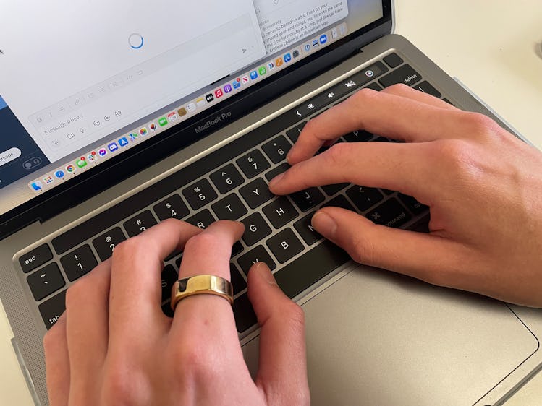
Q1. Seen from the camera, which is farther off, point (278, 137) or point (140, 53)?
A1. point (278, 137)

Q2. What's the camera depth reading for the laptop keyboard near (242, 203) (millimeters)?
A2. 361

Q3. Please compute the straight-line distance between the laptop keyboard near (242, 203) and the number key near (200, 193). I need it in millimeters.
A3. 24

